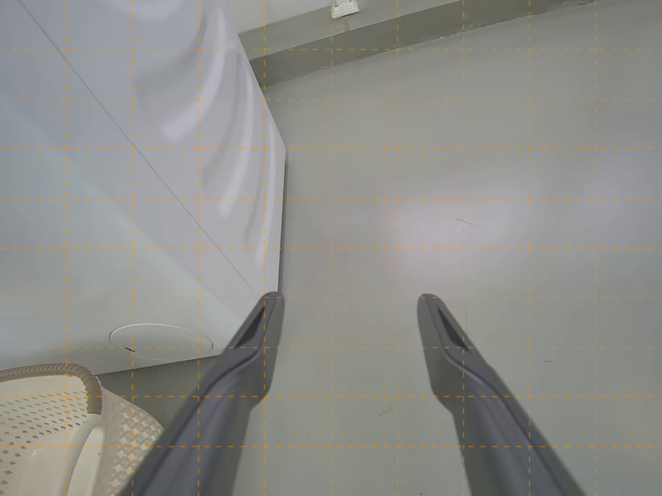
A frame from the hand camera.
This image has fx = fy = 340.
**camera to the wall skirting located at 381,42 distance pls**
Roughly 81.7 cm

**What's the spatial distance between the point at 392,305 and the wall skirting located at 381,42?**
Roughly 70.3 cm

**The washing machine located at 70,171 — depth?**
Roughly 19.0 cm

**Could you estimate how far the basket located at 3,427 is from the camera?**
Roughly 39.4 cm

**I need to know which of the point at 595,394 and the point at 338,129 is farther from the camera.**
The point at 338,129

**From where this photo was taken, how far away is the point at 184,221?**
Roughly 27.7 cm

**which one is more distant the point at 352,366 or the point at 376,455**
The point at 352,366

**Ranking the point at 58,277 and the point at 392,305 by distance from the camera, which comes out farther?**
The point at 392,305

